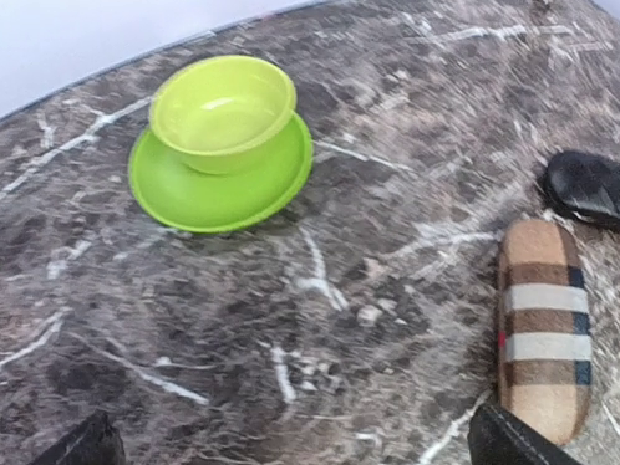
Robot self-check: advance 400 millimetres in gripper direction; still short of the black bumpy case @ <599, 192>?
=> no
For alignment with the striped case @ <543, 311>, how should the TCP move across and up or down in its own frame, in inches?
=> right 6.2 inches / down 2.5 inches
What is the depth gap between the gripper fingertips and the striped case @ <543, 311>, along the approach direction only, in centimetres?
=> 12.6 centimetres
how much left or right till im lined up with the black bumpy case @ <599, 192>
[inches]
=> right 9.8 inches
